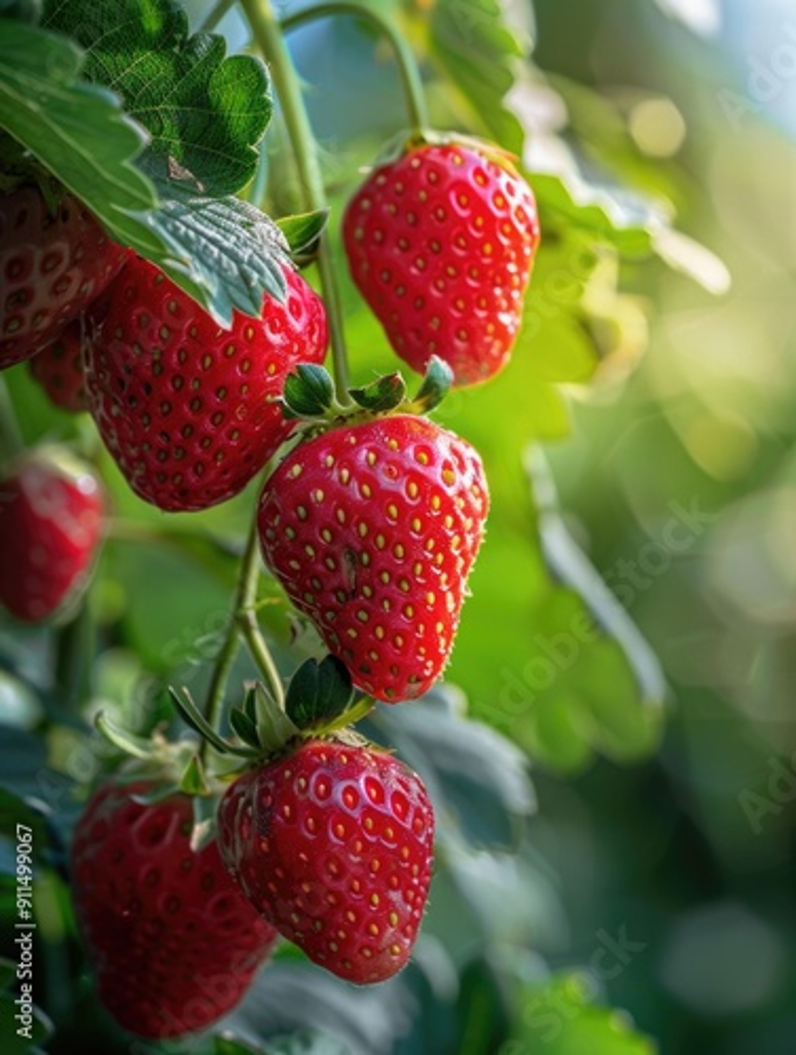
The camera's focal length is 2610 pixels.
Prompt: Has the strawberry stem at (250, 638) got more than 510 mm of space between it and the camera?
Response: Nope.

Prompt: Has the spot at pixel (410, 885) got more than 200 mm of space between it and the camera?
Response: Yep.

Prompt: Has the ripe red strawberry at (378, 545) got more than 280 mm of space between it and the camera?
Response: Yep.

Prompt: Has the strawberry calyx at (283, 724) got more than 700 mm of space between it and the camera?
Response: Nope.

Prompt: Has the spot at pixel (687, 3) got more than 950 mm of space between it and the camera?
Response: Nope.

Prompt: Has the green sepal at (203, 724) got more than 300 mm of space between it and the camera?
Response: Yep.

